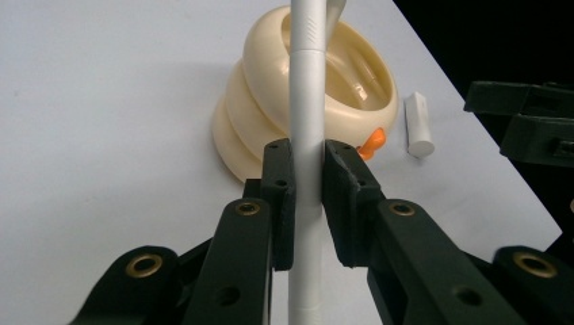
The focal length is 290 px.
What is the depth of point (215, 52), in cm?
26.4
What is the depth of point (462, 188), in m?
0.349
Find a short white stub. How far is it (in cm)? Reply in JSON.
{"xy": [420, 126], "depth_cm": 32.8}
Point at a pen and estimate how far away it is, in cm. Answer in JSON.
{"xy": [306, 88], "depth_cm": 8.8}
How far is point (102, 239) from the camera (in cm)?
15.6
